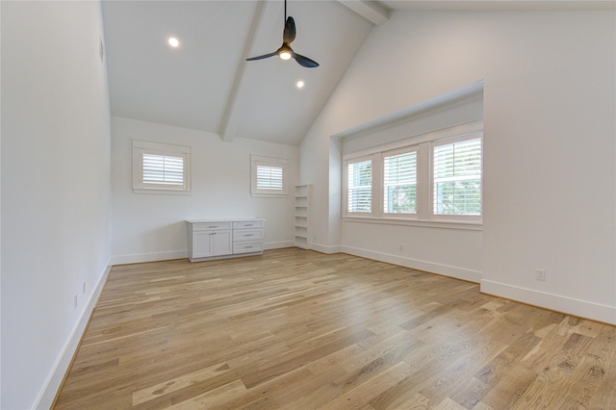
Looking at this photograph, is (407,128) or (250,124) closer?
(407,128)

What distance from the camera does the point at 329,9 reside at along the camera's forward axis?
14.3 feet

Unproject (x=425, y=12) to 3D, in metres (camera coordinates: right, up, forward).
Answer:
(1.79, 2.92, 4.01)

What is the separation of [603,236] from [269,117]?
218 inches

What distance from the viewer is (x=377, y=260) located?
17.1ft

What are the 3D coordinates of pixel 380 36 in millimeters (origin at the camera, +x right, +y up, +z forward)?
(1306, 3036, 4758)

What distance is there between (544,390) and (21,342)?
9.20 ft

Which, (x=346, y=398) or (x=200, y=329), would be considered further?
(x=200, y=329)

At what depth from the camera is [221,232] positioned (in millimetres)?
5375

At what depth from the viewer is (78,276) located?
2283mm

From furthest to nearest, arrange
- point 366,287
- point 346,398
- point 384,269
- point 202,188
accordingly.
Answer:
point 202,188 > point 384,269 > point 366,287 > point 346,398

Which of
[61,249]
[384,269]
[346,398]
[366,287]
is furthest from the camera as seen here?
[384,269]

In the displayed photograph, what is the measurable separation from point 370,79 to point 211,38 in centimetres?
282

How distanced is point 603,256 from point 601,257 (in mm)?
22

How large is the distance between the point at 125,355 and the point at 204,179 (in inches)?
170

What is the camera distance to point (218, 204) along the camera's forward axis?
237 inches

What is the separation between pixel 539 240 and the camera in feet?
9.58

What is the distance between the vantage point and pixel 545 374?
1742 mm

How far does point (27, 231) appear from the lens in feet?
4.19

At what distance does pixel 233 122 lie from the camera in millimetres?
5594

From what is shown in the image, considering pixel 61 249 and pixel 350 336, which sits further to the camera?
pixel 350 336

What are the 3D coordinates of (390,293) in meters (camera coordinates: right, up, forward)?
(1.03, -1.11, 3.32)

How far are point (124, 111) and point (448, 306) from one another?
6028mm
